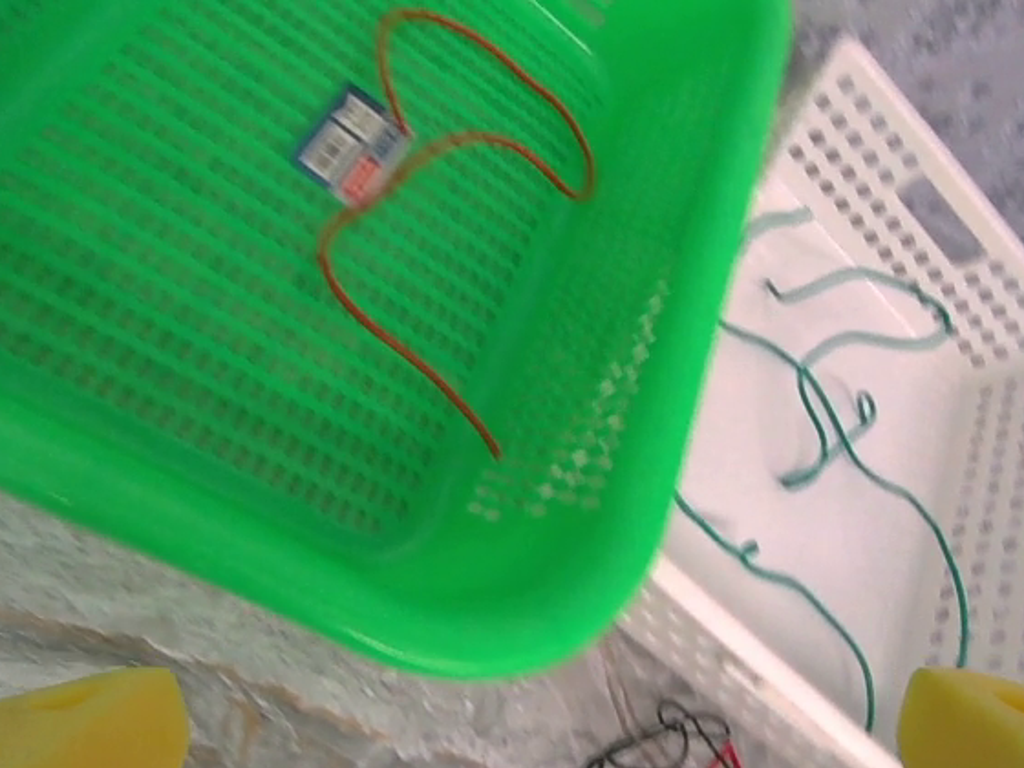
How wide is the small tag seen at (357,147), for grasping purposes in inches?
1.3
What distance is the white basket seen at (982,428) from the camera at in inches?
18.1
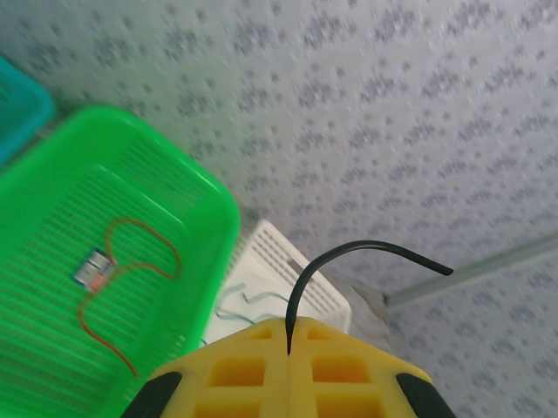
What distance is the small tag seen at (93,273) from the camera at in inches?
17.1
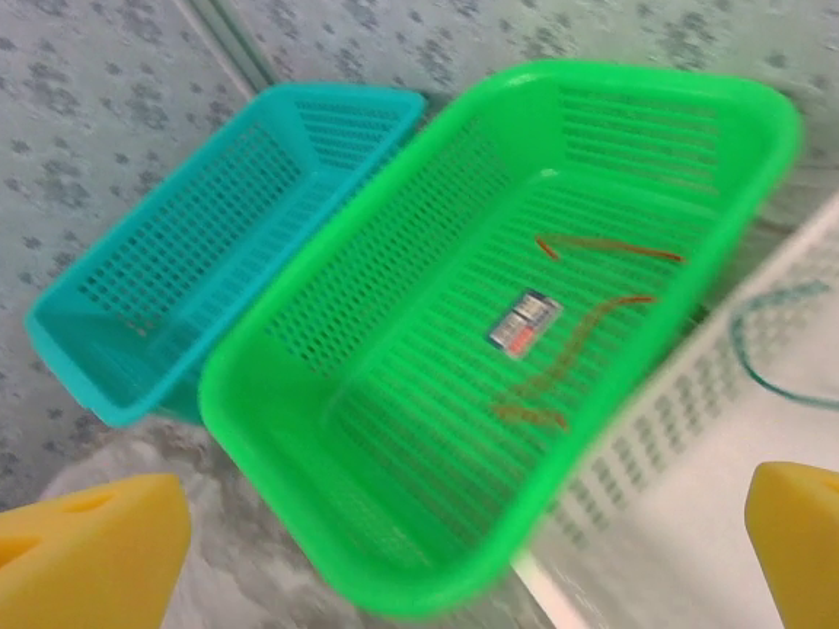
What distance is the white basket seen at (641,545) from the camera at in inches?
11.9
